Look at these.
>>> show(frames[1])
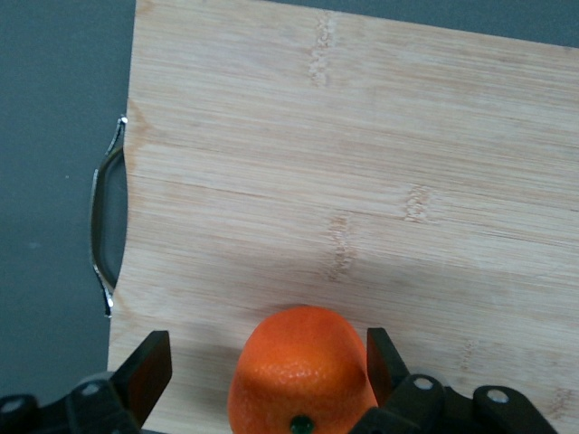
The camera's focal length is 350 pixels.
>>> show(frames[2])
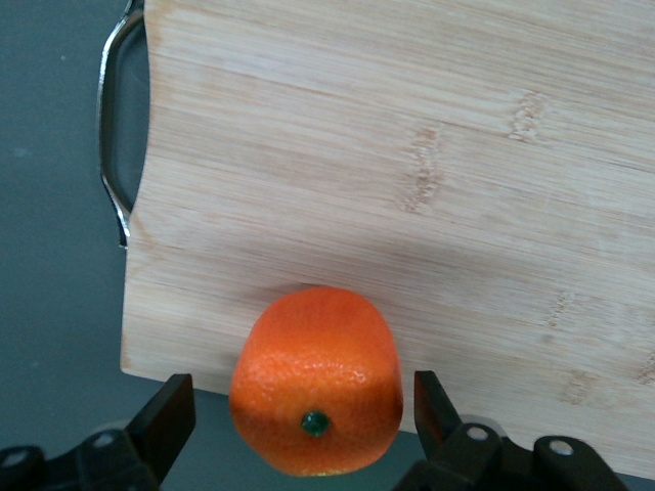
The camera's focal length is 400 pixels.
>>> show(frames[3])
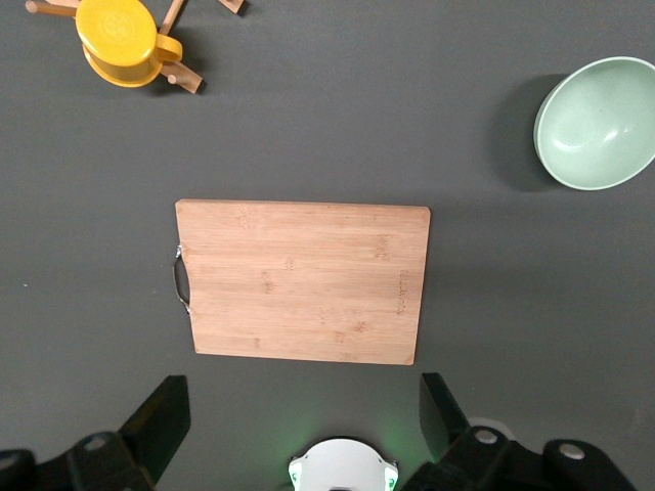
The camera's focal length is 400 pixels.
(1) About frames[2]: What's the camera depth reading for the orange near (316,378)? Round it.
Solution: 0.13m
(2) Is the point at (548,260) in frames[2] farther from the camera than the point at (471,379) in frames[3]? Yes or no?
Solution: no
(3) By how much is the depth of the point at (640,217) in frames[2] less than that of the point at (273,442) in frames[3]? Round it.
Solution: 0.51m
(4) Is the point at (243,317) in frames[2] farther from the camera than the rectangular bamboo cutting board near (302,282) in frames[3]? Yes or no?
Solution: no
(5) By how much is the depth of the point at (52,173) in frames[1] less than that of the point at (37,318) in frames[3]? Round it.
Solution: 0.42m
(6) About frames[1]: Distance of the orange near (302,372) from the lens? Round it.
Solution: 0.14m
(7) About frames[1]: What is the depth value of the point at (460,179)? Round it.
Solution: 0.17m
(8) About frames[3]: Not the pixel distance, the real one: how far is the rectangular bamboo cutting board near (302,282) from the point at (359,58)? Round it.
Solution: 0.29m
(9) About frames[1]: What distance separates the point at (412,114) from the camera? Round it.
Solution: 0.17m
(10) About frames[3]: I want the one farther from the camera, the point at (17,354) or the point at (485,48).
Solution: the point at (17,354)
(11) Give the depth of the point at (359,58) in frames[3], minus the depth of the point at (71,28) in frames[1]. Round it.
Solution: 0.27m
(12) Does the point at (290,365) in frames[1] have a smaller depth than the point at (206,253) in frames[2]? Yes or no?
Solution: yes
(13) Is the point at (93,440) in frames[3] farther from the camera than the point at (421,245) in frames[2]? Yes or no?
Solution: no
